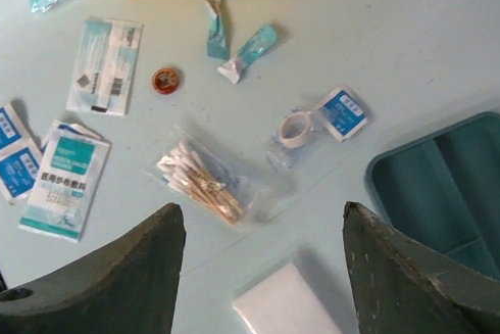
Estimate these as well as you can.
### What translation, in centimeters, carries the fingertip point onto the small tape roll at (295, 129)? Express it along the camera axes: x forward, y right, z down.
(29.6, 3.1, -4.9)

